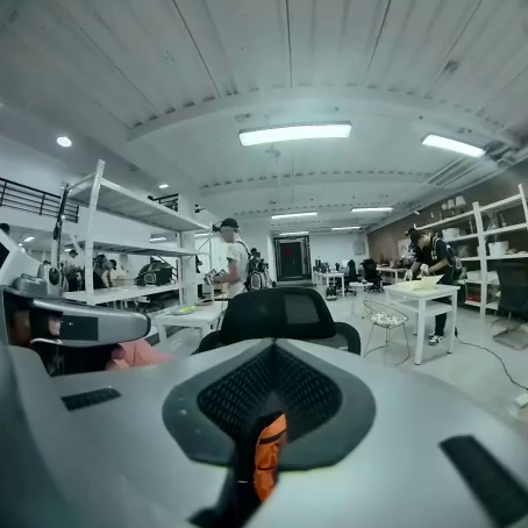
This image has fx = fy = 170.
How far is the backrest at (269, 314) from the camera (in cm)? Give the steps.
Real size ≈ 31.7 cm
Edge pixels: (223, 317), (328, 311)
Size in the image = √((328 − 223)² + (317 − 311)²) = 105 px
Depth = focal length × real size / size in the image = 170 × 31.7 / 105 = 51.3 cm
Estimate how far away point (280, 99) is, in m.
1.368
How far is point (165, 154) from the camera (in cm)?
227.0
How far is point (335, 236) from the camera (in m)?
5.560
